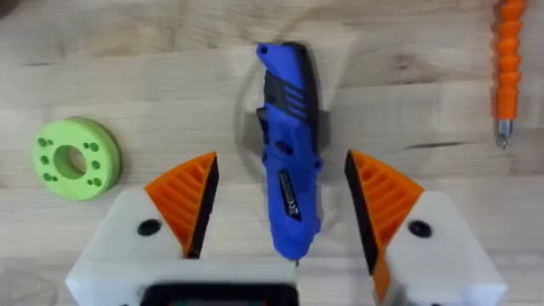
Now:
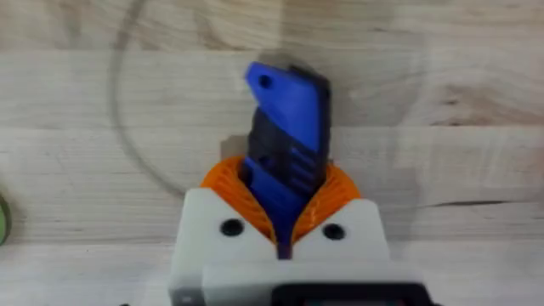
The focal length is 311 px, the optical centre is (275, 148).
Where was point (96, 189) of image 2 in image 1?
[176, 142]
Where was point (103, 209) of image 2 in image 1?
[179, 156]
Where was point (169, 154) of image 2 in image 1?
[221, 114]
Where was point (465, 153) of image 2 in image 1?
[421, 104]
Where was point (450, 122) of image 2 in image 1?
[405, 81]
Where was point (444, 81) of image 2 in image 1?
[395, 53]
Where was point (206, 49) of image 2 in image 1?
[244, 45]
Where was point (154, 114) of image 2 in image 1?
[213, 88]
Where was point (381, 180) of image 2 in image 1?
[363, 128]
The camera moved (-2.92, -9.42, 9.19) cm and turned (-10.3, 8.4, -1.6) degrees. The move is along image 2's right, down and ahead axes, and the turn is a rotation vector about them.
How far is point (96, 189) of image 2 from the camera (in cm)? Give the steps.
Match in image 1: (176, 142)
Lens distortion: small
With the camera's turn undone = (176, 142) rotated by (10.3, -8.4, 1.6) degrees = (121, 79)
Disparity in y = 79 - 189 = -110 px
Pixels from centre = 79 - 148 = -69 px
Depth = (focal length * move down - pixels from centre * move ahead) / disparity = (311 * (-9.42) - (-69) * 9.19) / (-110) = (-2929.62 - (-634.11)) / (-110) = -2295.51 / (-110) = 20.9 cm
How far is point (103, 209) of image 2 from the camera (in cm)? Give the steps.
Match in image 1: (179, 156)
Lens distortion: small
With the camera's turn undone = (179, 156) rotated by (10.3, -8.4, 1.6) degrees = (125, 95)
Disparity in y = 95 - 209 = -114 px
Pixels from centre = 95 - 148 = -53 px
Depth = (focal length * move down - pixels from centre * move ahead) / disparity = (311 * (-9.42) - (-53) * 9.19) / (-114) = (-2929.62 - (-487.07)) / (-114) = -2442.55 / (-114) = 21.4 cm
